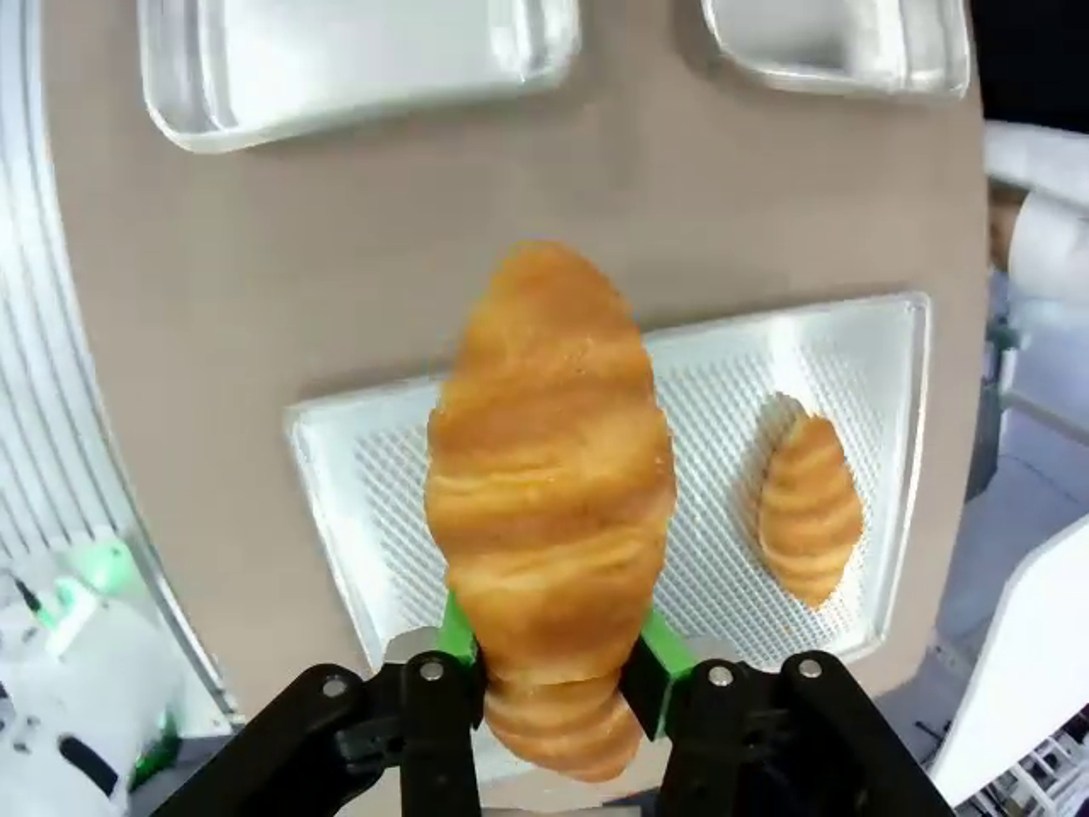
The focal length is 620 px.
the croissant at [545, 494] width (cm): 4.7
